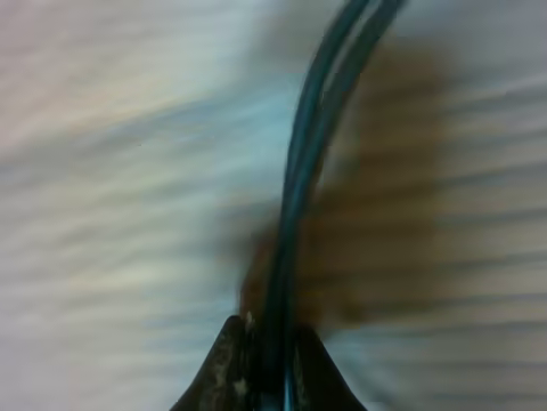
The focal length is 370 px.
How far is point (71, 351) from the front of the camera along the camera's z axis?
0.12 metres

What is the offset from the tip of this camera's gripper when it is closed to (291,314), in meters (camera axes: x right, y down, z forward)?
(0.002, -0.005, 0.003)

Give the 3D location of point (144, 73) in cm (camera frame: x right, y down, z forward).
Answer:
(-3.1, -3.1, 8.8)

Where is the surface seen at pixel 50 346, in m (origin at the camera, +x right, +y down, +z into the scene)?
(-0.071, 0.045, 0.119)

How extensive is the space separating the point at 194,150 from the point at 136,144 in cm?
1.5

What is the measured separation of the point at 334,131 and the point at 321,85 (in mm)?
11

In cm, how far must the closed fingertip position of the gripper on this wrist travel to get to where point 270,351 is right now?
0.4

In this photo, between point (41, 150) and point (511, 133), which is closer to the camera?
point (511, 133)

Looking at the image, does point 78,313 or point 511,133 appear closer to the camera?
point 511,133

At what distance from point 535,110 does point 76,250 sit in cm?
12.0

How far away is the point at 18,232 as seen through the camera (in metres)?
0.11

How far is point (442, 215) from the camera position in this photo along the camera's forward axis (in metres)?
0.09

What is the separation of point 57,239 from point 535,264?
0.13m

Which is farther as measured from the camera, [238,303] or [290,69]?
[238,303]

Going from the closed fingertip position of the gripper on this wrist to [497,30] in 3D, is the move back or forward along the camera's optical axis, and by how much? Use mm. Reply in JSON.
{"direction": "back", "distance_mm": 22}

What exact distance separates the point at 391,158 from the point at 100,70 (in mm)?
72

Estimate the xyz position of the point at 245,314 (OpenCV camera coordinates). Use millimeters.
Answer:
(-8, 30, 103)

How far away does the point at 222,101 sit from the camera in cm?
8.7

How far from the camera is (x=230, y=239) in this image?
0.10 meters

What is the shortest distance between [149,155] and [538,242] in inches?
3.78

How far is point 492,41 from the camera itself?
74 mm

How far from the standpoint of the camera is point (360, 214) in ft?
0.29

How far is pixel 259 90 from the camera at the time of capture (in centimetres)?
8.5

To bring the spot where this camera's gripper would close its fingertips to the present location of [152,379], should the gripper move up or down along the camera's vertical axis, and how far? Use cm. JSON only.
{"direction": "down", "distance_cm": 2.0}

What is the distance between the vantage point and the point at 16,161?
10.1 centimetres
